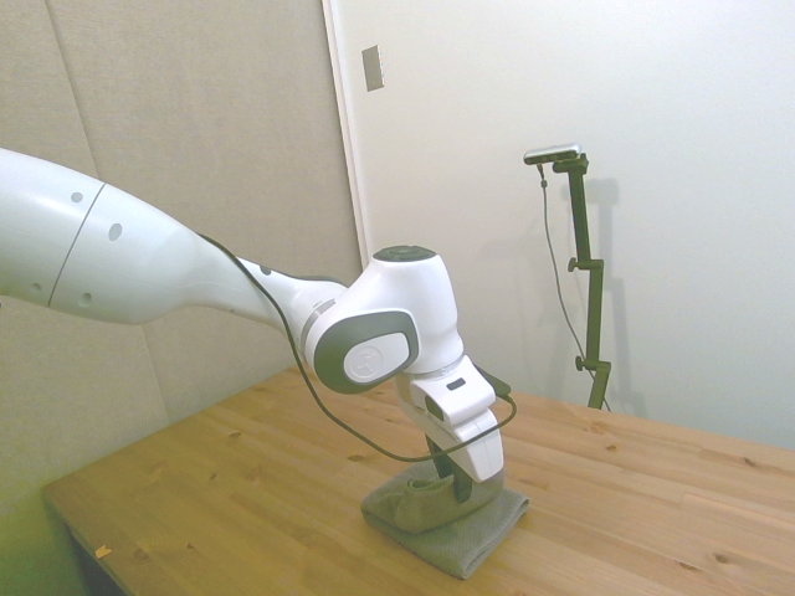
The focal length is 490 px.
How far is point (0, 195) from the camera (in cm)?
33.5
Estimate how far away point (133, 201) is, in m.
0.388
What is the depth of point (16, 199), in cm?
33.8
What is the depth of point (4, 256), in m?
0.340
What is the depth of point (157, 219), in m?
0.394
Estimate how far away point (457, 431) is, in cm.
51.6
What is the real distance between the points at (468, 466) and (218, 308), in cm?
32.2
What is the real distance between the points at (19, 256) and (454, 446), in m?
0.440
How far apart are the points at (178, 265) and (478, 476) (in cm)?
36.5
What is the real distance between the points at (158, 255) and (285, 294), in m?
0.189
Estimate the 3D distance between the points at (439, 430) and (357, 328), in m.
0.191
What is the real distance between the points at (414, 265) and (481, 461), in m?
0.218
